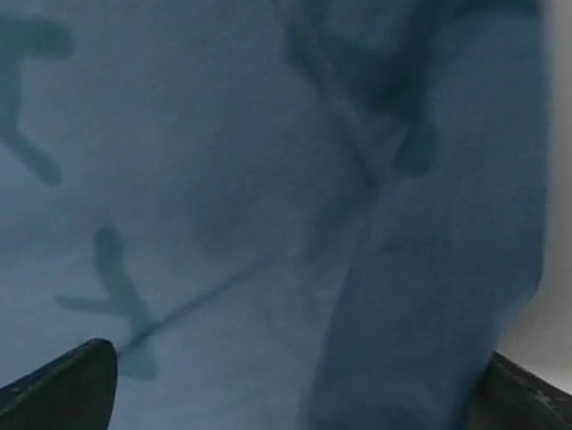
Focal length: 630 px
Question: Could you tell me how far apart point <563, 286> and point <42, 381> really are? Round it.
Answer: 0.10m

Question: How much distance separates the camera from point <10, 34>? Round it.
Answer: 0.17m

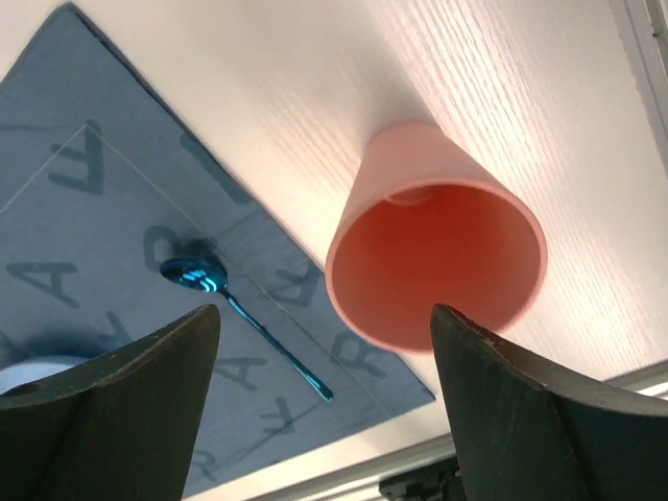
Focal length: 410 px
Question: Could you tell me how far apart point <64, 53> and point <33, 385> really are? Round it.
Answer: 0.25m

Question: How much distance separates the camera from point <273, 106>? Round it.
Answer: 0.26m

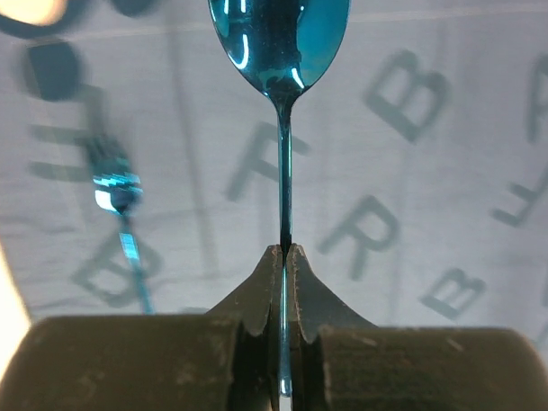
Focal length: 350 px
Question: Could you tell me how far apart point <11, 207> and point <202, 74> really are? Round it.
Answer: 0.14m

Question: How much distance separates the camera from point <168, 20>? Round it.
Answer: 0.19m

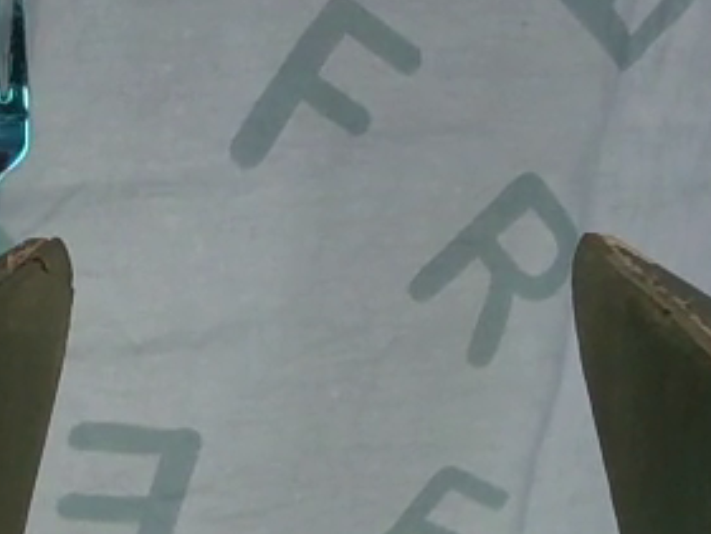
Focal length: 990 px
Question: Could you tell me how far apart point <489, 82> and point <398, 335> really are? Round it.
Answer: 0.09m

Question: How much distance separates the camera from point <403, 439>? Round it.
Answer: 0.35m

